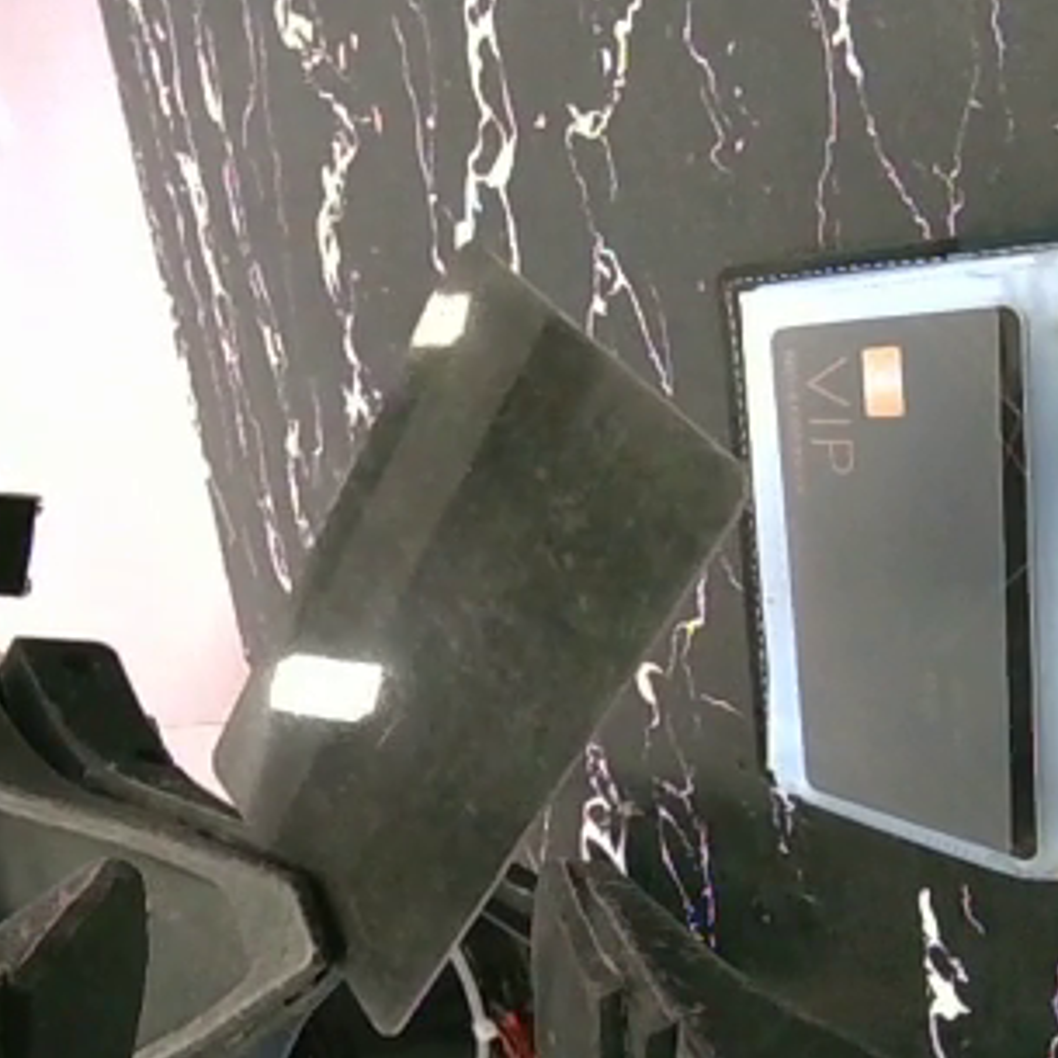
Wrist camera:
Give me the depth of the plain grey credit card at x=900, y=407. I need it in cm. 21.4
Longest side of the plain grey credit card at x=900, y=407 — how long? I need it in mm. 84
